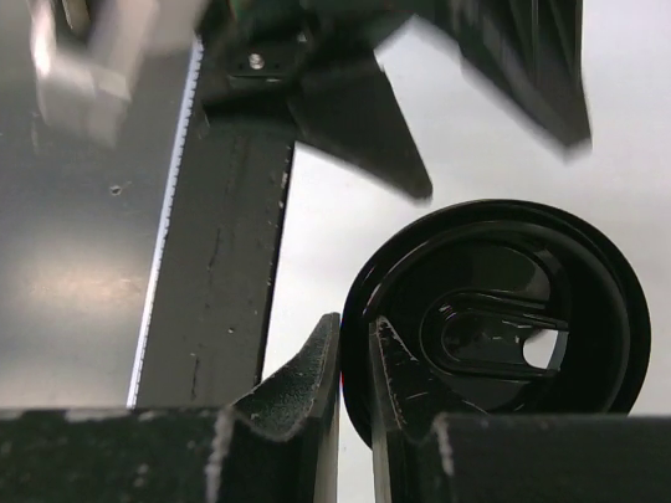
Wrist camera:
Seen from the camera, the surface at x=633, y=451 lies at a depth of 3.1cm.
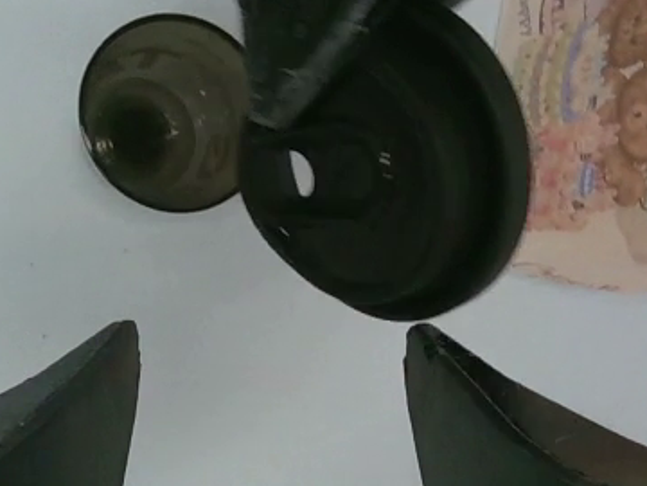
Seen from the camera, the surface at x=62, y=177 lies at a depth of 37.4cm.
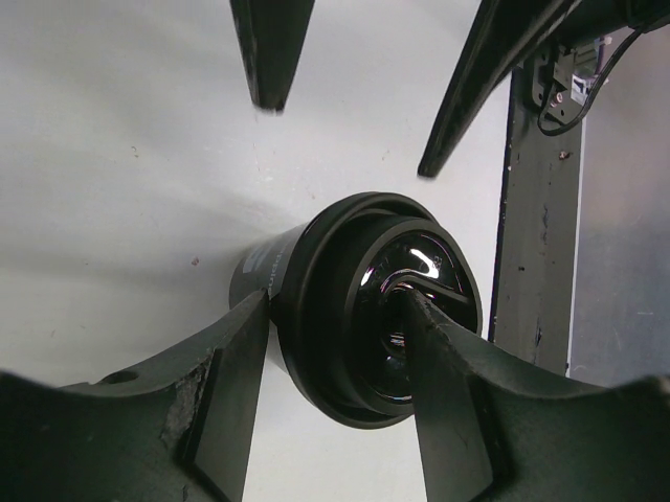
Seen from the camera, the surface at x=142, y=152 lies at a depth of 19.5cm.
